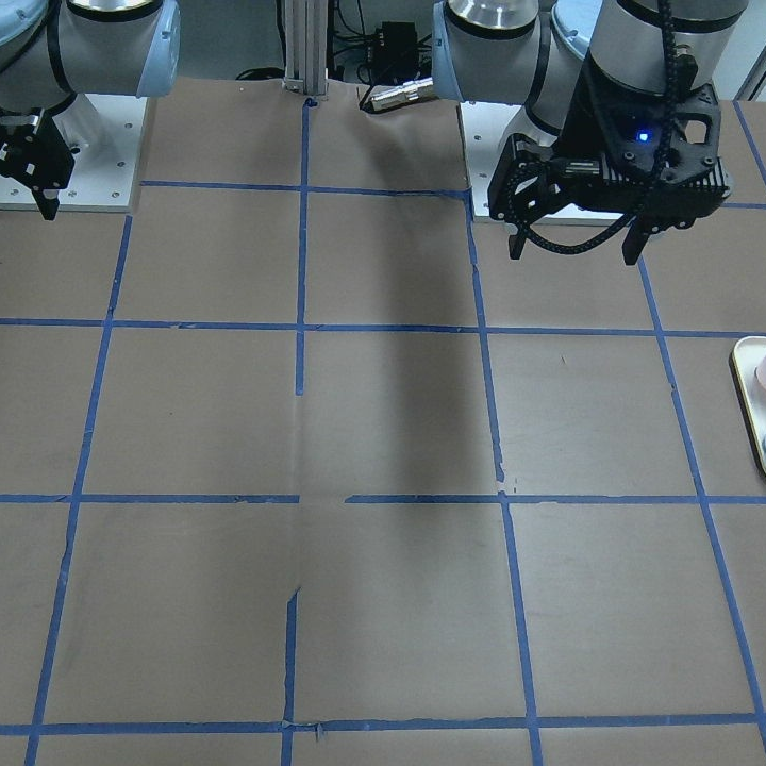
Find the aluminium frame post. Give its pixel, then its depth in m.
(304, 21), 1.089 m
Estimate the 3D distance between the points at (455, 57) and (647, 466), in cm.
56.1
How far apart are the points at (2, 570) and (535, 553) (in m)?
0.58
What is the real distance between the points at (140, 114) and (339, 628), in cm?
82.4
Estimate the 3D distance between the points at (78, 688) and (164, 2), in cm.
80.2
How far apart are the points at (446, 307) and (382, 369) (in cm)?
13.2
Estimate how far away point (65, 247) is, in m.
1.02
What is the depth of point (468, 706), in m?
0.75
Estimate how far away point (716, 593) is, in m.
0.82
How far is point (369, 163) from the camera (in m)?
1.12
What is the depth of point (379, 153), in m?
1.13
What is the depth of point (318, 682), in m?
0.76
